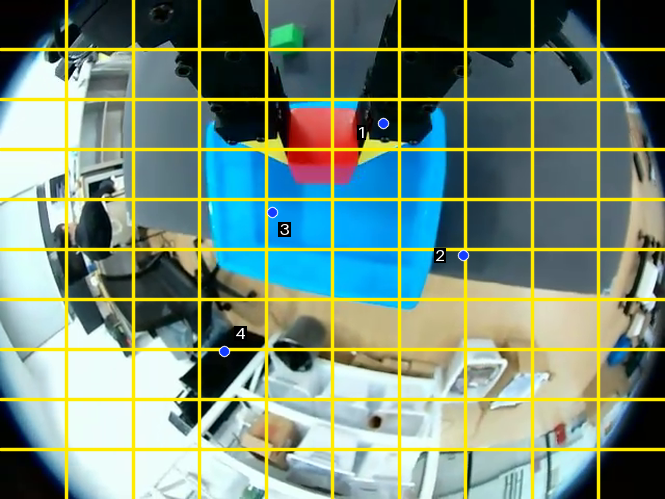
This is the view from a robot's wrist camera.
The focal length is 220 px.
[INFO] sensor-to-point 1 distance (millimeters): 78
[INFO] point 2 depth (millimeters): 210
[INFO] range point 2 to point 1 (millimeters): 198
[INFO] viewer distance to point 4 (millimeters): 1333
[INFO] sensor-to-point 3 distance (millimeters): 276
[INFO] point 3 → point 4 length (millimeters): 1480
